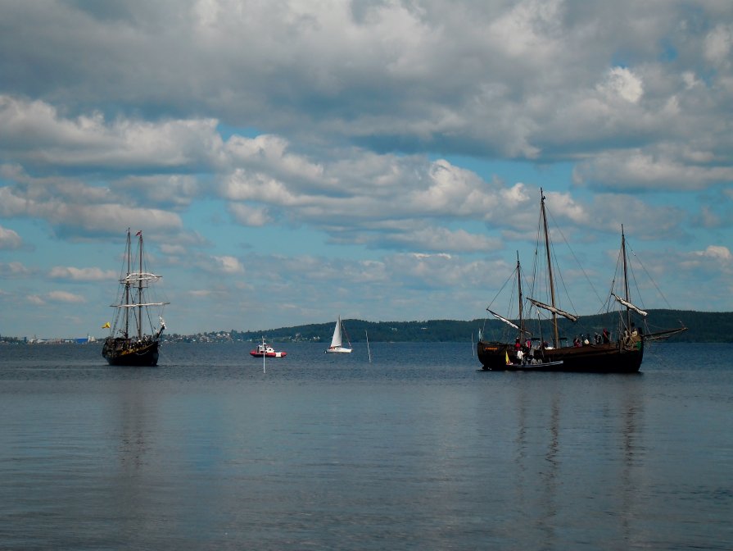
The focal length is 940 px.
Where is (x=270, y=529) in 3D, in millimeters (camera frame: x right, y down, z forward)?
(-2737, 7241, 26891)

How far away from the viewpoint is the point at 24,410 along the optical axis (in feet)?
225

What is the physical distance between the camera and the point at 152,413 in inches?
2601

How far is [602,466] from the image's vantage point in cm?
3847

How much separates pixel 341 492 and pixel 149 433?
22278mm

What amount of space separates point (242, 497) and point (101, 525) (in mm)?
5714

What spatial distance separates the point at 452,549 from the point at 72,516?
11671 mm

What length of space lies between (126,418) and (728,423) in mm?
38240

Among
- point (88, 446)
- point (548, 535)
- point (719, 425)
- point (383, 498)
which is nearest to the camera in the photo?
point (548, 535)

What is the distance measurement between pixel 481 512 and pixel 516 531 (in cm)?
255

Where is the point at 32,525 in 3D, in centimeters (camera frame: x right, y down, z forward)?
(-955, 713, 2691)

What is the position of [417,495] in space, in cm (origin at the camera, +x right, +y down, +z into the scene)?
(172, 745, 3191)

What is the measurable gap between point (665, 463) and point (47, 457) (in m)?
26.2

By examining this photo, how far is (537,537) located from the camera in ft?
85.3

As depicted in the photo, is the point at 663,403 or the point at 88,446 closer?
the point at 88,446

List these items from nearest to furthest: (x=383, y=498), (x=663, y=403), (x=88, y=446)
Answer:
(x=383, y=498)
(x=88, y=446)
(x=663, y=403)

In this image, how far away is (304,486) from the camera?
1330 inches

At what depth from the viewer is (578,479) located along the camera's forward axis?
1393 inches

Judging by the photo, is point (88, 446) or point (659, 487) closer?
point (659, 487)

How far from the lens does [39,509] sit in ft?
95.2

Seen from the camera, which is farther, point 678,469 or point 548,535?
point 678,469

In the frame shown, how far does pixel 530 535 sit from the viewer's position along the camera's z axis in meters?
26.2

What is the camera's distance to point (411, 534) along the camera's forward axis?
26.3 m
